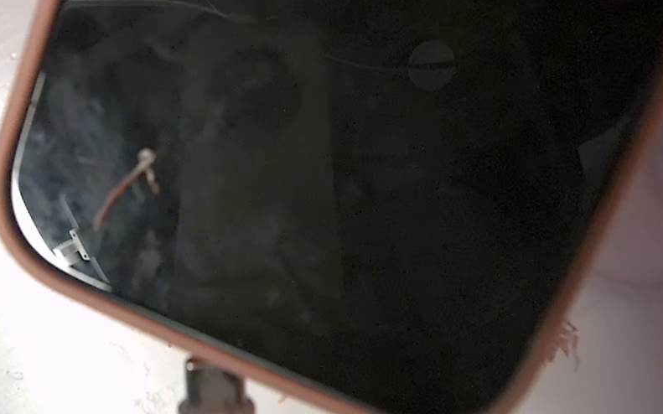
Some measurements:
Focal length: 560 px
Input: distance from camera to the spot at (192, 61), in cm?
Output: about 7.0 cm
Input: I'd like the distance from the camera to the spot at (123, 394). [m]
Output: about 0.191 m
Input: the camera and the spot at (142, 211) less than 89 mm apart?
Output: yes
